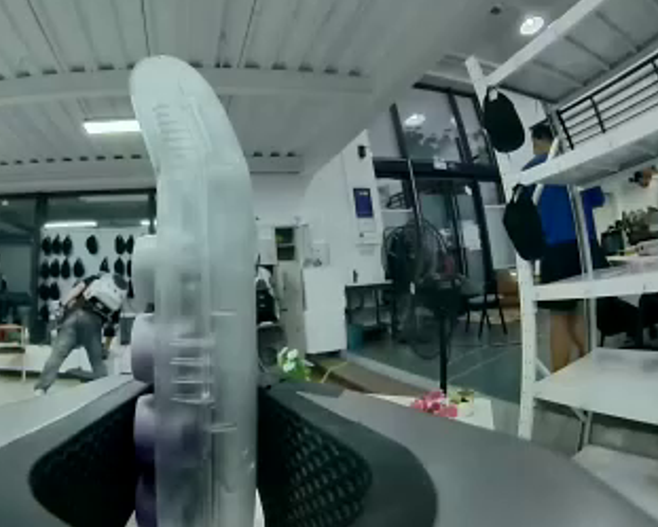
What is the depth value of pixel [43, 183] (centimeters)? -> 290.4 cm
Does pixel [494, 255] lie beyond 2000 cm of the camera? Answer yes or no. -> no
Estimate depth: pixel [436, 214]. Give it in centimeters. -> 576.0 cm
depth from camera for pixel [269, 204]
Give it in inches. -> 165.1 in
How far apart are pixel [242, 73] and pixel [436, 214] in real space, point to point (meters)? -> 4.400 m
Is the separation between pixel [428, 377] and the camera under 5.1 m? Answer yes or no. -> yes
